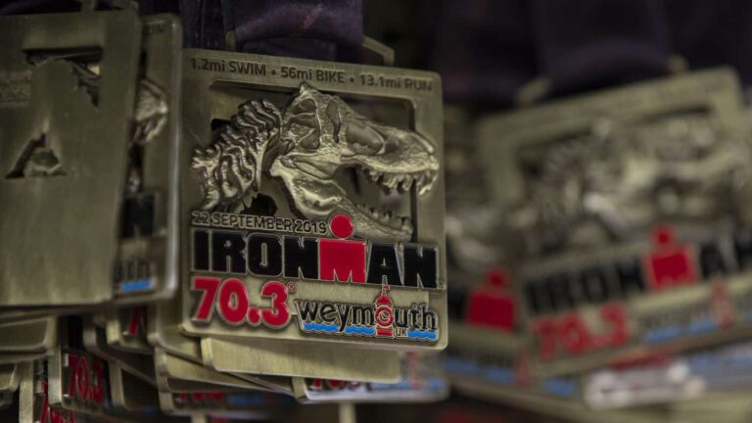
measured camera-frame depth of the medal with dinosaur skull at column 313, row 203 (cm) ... 53
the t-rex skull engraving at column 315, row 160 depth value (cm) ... 54
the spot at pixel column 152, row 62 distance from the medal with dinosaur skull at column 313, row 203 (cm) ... 6
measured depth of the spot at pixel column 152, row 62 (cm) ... 51
